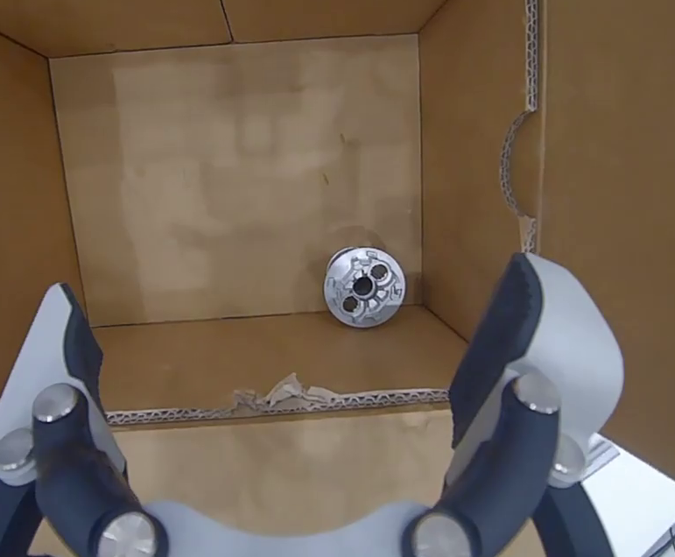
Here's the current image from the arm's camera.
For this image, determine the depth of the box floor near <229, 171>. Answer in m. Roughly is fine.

0.33 m

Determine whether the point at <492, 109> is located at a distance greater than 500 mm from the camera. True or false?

false

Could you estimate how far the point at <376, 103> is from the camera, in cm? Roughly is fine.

33 cm

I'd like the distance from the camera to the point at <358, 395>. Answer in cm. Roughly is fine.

24 cm

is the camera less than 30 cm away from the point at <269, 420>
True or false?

true

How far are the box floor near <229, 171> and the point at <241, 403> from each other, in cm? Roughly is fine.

18 cm

